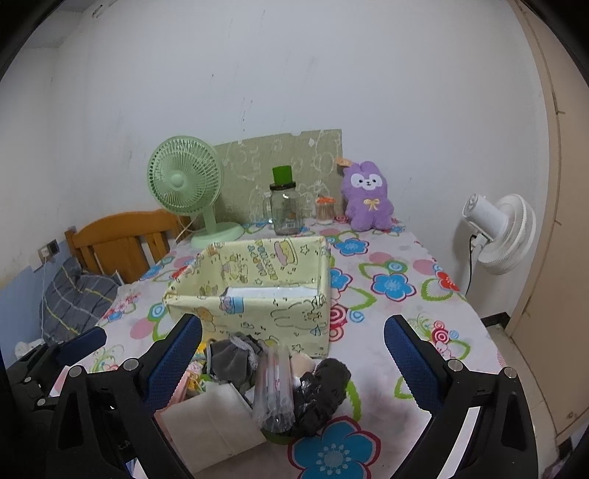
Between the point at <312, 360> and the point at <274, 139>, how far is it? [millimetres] Between the point at <274, 139> and the point at <312, 360>, the distance is 626 millimeters.
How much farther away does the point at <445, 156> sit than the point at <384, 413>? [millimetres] How much farther the point at <445, 156> is than the point at <384, 413> from the camera: 422 millimeters.
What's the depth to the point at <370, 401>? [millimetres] In this image, the depth of the point at <370, 401> is roughly 192 millimeters.
